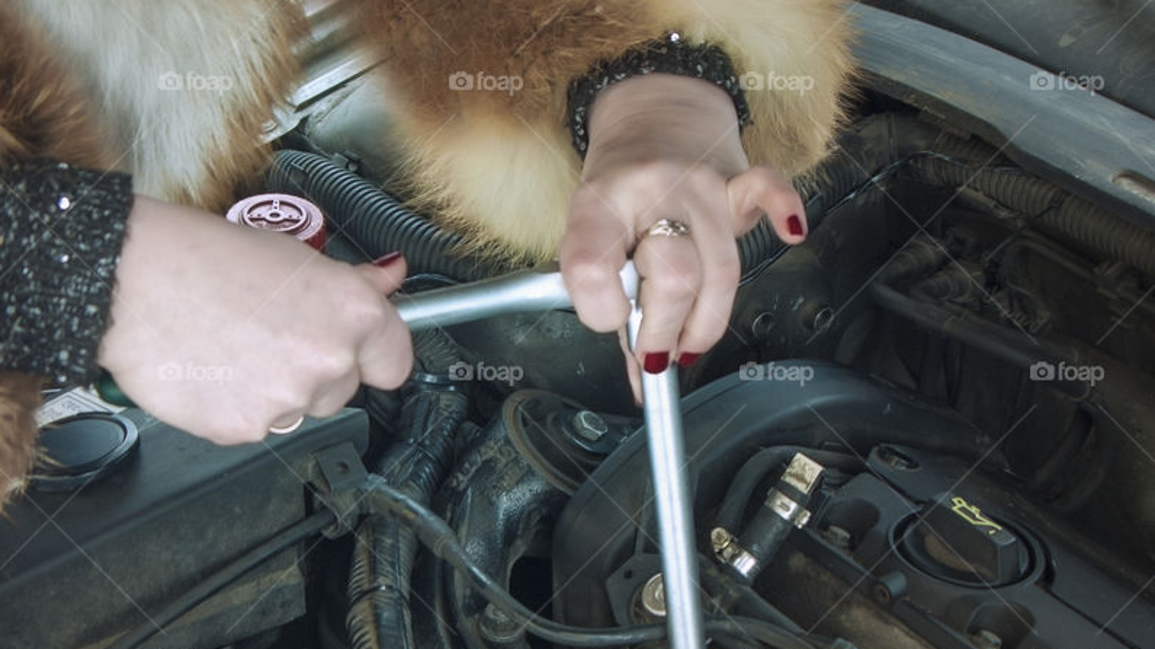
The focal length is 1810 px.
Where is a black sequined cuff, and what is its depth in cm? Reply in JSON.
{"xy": [29, 264], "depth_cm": 55.9}
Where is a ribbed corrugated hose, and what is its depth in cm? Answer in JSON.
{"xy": [394, 562], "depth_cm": 77.3}
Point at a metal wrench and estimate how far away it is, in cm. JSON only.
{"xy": [666, 505], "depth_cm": 65.4}
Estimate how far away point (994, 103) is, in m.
0.80
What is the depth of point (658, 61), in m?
0.69
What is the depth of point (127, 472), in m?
0.75
